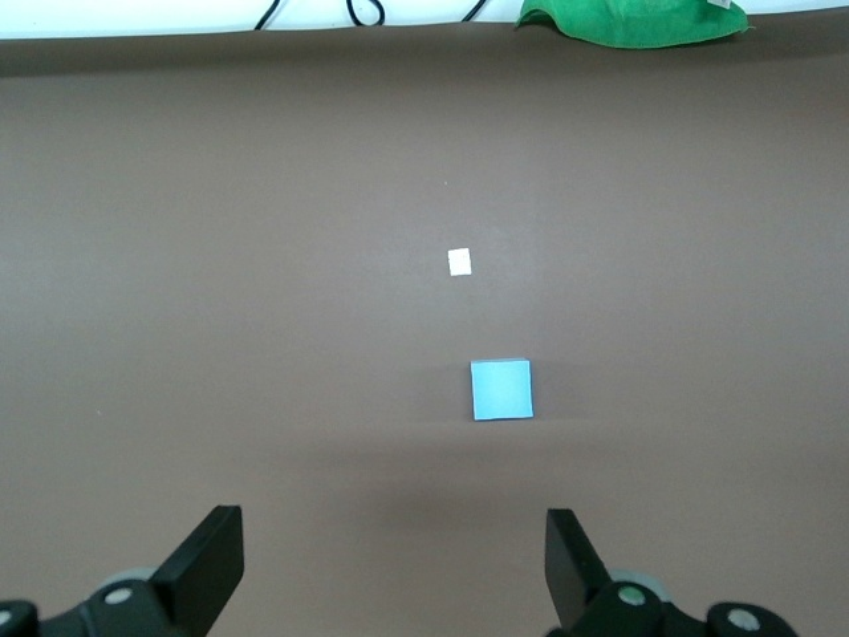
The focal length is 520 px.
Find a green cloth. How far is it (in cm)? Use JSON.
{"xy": [630, 20], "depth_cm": 55.5}
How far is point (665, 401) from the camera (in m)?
0.570
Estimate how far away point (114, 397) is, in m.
0.617
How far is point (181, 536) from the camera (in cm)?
60.8
